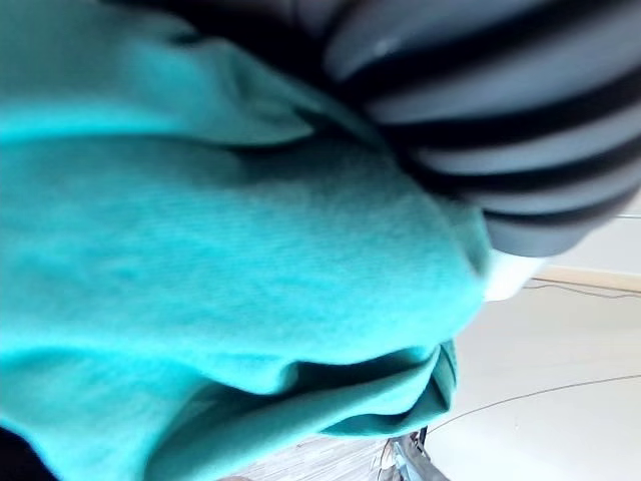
<question>What's the depth of point (513,233) in this frame?</question>
<answer>About 8.0 cm.</answer>
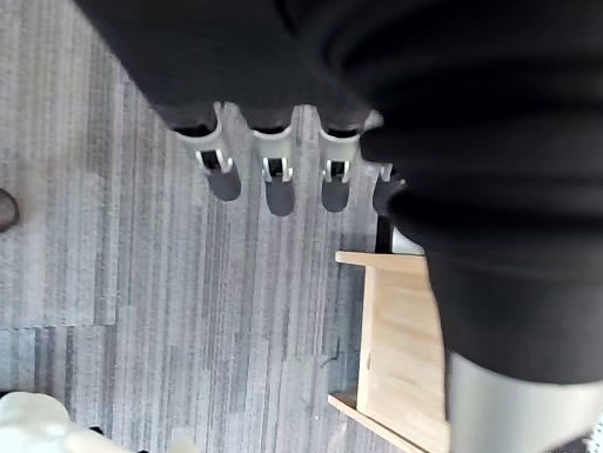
<question>What's the depth of point (214,354) in this frame?</question>
<answer>About 65.5 cm.</answer>
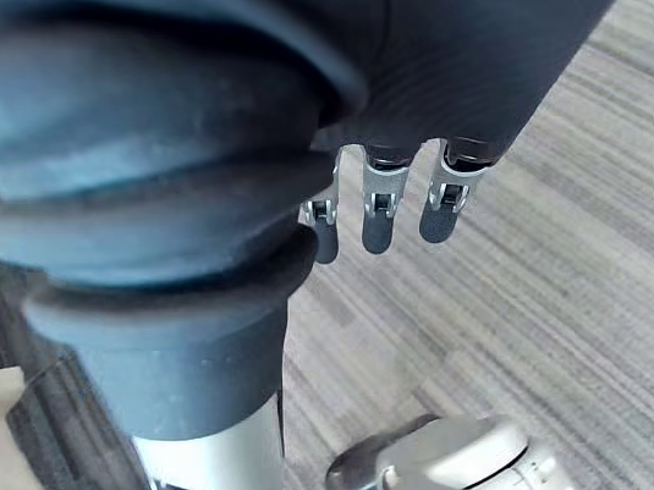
<question>What's the depth of point (330,277) in this frame?</question>
<answer>About 60.1 cm.</answer>
